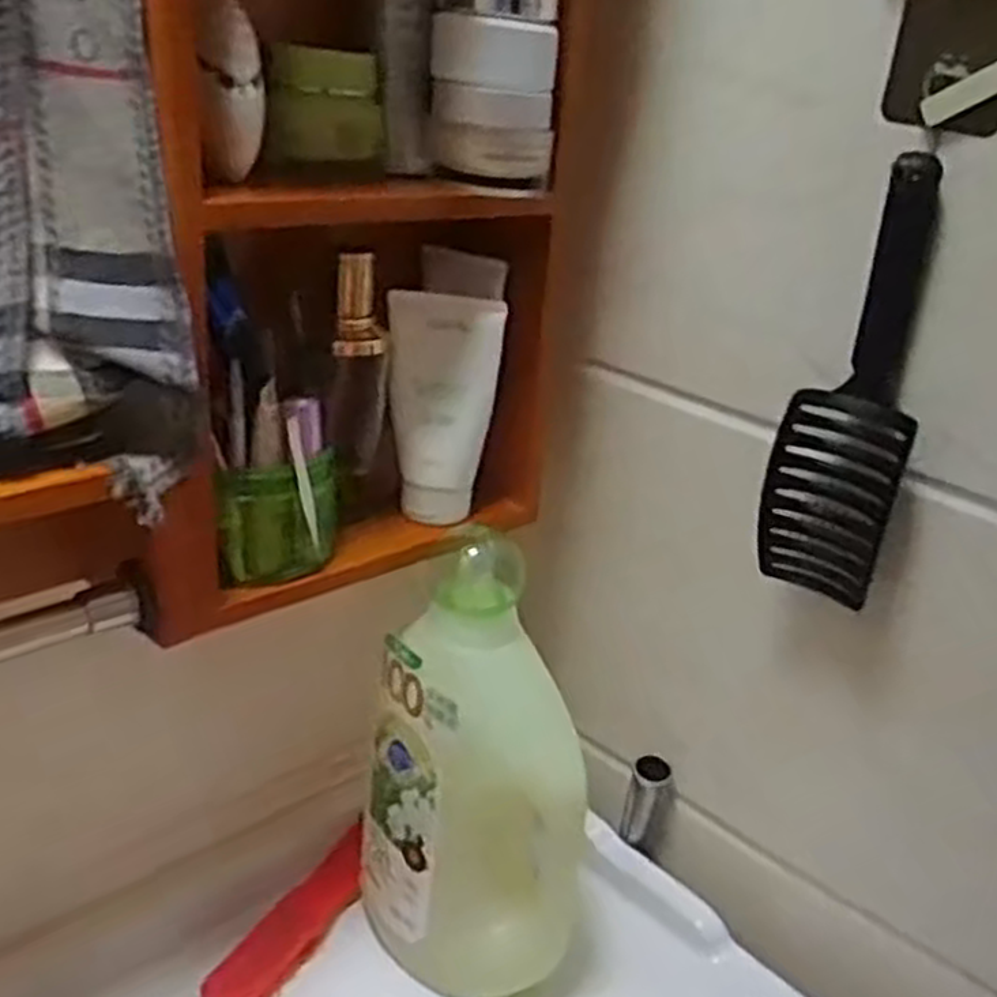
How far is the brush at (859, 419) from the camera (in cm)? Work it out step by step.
Edges: (934, 153), (799, 587)
Actual size across the line of sight ~ 25.5 cm
Size in pixels = sqrt((934 - 799)**2 + (587 - 153)**2) = 455 px
Focal length ~ 1030 px
Distance = focal length * actual size / size in pixels = 1030 * 25.5 / 455 = 57.7 cm
